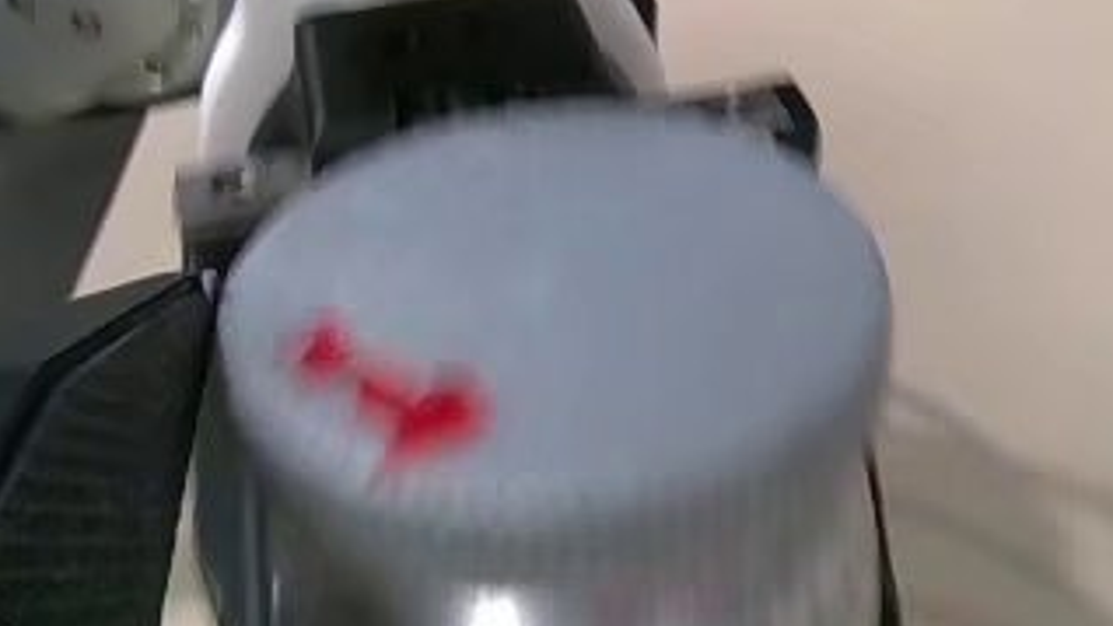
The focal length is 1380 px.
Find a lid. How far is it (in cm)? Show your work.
Location: (558, 330)
Opposite edges: (222, 328), (887, 328)
Span in pixels = 887 - 222 = 665 px
Physical span ~ 4.7 cm
Distance from the camera = focal length * physical span / span in pixels = 1380 * 4.7 / 665 = 9.8 cm
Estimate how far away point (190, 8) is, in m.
0.251
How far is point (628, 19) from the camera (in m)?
0.182
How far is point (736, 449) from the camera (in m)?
0.083
